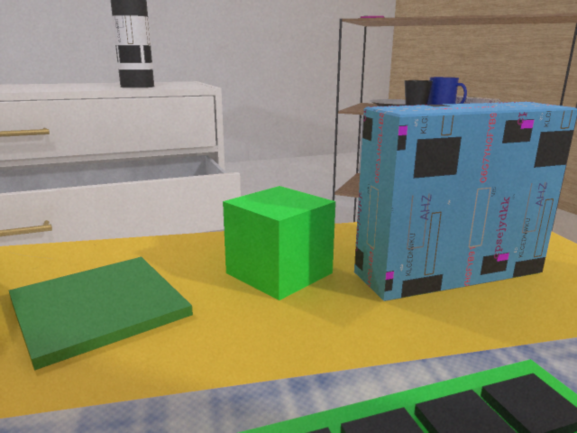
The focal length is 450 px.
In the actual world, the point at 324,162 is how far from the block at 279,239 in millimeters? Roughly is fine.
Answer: 3136 millimetres
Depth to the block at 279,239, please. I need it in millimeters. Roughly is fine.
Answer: 173 millimetres
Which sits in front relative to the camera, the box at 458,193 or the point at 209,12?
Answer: the box at 458,193
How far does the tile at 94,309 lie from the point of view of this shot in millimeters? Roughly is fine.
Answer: 167 millimetres
